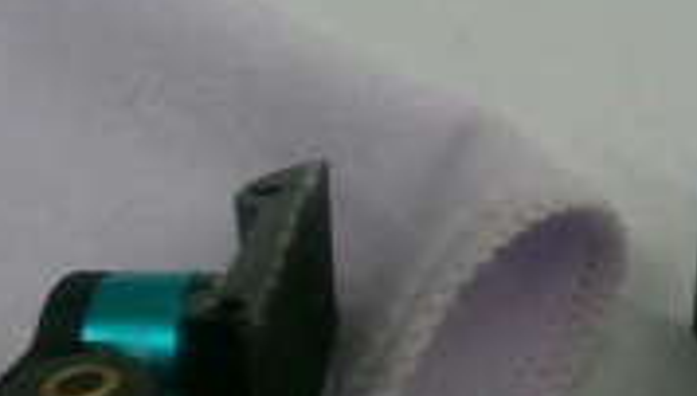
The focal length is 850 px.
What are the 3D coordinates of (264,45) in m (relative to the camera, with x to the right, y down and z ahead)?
(-0.011, -0.021, 0.117)

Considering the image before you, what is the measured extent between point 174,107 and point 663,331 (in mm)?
69

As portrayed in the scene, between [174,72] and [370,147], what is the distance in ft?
0.104

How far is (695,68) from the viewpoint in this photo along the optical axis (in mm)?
124

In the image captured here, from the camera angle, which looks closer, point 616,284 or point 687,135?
point 616,284

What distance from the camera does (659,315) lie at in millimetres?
99

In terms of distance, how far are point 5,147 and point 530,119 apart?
72mm

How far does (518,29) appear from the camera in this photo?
0.132m

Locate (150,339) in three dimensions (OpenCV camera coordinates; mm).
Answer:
(-17, 12, 76)

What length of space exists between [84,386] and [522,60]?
0.277ft

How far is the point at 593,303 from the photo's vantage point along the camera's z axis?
9.1cm

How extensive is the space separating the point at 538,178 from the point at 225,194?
3.9 cm

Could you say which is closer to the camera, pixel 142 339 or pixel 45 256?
pixel 142 339

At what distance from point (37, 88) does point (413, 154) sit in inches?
2.20

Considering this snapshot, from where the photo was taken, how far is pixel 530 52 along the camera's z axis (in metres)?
0.129

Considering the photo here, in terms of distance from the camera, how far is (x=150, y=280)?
81 mm

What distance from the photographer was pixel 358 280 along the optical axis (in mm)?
98

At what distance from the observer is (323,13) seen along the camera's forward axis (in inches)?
5.45

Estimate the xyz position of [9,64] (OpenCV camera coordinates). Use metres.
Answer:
(-0.048, -0.019, 0.126)

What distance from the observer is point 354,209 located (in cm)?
10.2
